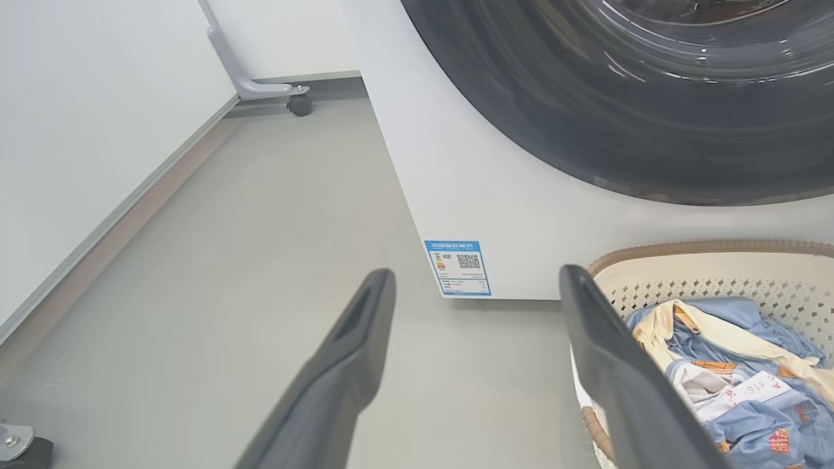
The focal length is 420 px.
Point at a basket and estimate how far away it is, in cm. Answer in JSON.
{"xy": [777, 248], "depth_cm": 36.7}
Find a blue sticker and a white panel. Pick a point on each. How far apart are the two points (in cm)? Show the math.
Blue sticker: pixel (458, 267), depth ≈ 46.5 cm
White panel: pixel (49, 120), depth ≈ 64.3 cm
Offset in the image plane ≈ 67.9 cm
Depth offset = 64.3 - 46.5 = 17.8 cm
Distance = √(offset in the image plane² + depth offset²) = √(67.9² + 17.8²) = 70.2 cm
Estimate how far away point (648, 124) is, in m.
0.299
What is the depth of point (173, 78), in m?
0.836
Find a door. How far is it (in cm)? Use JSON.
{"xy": [607, 136], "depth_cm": 30.7}
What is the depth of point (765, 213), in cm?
36.8
